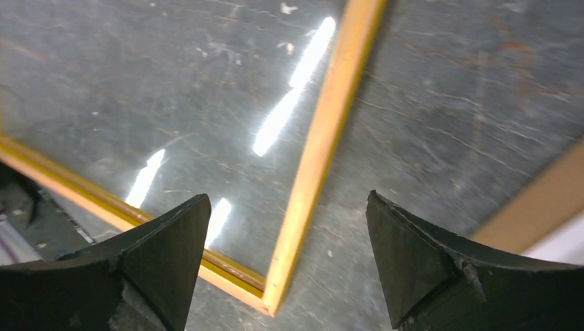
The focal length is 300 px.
distance camera point [414, 246]
about 9.3 cm
Find the distance between point [58, 49] and the camera.
about 29.3 cm
Let me know the depth of point [475, 173].
about 18.3 cm
delta depth point [263, 144] vs point [494, 146]?
about 6.0 cm
Taking depth into account, what's the distance between point [263, 144] and point [414, 246]?
about 16.0 cm
Let me know the depth of point [197, 220].
about 13.0 cm
